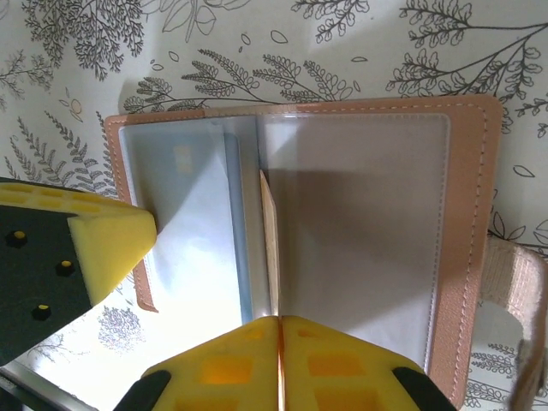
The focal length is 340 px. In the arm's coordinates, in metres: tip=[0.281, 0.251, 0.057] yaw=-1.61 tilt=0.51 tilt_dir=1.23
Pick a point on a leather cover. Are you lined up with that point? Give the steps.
Leather cover: pixel (474, 116)
Where the gripper would land: (325, 274)
Offset right in the picture ≈ 0.041 m
Offset up in the picture ≈ 0.058 m
Picture right, in the arm's axes = (cos(yaw), sin(yaw)) = (cos(-1.61), sin(-1.61)) = (-0.039, -0.999)
Picture up, in the arm's axes = (-sin(yaw), cos(yaw)) = (0.999, -0.039)
Move = offset right * picture right + offset up * picture up = 0.041 * (-0.039, -0.999) + 0.058 * (0.999, -0.039) = (0.056, -0.043) m
New position = tip + move = (0.281, 0.251) + (0.056, -0.043) = (0.337, 0.208) m
Length of the move = sqrt(0.056^2 + (-0.043)^2) = 0.071 m
Lined up (within 0.02 m)? 0.071 >= 0.02, so no
